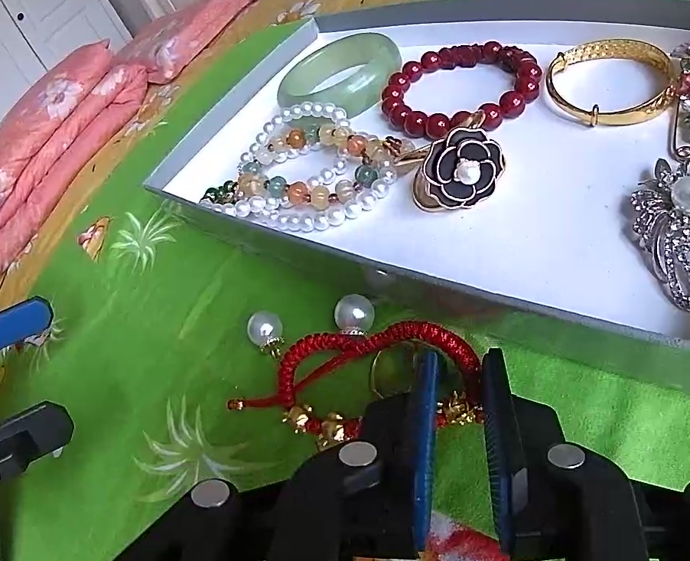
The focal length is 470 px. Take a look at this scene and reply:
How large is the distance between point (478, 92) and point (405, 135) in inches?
1.67

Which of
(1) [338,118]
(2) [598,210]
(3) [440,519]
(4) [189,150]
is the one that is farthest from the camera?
(4) [189,150]

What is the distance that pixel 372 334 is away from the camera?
154 mm

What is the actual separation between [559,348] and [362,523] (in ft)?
0.244

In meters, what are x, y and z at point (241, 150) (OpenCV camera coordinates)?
(-0.067, -0.079, 0.282)

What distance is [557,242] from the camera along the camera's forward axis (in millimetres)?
145

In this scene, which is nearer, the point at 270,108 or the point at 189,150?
the point at 189,150

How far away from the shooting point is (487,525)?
0.357 feet

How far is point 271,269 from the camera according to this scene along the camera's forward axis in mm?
207

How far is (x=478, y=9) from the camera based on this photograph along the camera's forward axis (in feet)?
0.734

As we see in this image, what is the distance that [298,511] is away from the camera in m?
0.069

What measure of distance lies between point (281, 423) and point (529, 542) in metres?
0.110

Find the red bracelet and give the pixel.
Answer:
[374,348]

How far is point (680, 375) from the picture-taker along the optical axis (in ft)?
0.299

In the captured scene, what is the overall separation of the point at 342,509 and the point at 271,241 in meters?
0.123

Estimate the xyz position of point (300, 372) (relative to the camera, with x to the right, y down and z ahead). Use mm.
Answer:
(-16, 32, 164)

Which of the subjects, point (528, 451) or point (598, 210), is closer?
point (528, 451)

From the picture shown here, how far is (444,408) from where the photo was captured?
0.416ft
